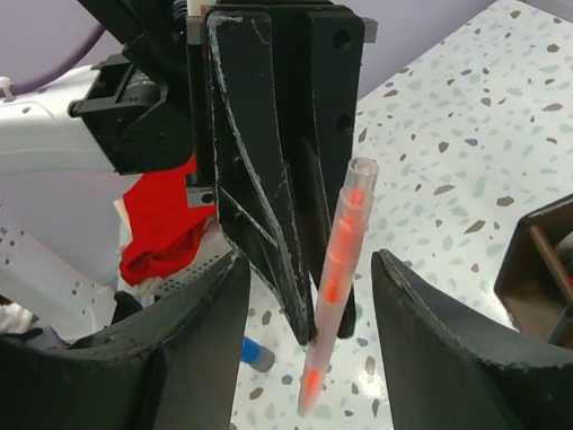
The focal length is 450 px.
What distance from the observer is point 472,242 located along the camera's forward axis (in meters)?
0.491

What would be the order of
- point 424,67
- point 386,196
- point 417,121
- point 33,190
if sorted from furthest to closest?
point 33,190, point 424,67, point 417,121, point 386,196

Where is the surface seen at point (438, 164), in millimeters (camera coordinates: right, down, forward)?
(203, -68, 581)

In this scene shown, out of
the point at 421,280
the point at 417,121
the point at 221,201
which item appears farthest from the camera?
the point at 417,121

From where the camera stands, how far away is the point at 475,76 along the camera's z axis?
2.081 feet

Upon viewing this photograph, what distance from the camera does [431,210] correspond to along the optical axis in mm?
547

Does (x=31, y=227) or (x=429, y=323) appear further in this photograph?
(x=31, y=227)

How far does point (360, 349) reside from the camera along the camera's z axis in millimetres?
498

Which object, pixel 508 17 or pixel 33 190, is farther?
pixel 33 190

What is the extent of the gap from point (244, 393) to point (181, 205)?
0.283m

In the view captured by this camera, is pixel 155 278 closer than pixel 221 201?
No

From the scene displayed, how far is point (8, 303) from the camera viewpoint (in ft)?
2.497

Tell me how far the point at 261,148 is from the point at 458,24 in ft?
2.428

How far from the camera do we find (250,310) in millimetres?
630

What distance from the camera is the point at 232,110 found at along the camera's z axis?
0.533 feet

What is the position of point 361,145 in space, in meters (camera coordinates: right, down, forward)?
(0.119, -0.111, 0.694)

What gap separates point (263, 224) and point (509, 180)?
42.9 cm

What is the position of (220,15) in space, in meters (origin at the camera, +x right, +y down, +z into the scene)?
(-0.023, -0.070, 0.154)

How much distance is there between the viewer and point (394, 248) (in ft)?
1.795

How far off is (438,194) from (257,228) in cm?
42.5

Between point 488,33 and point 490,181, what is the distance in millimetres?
294

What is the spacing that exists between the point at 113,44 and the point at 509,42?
58.3 cm

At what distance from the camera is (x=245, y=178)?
19.3cm
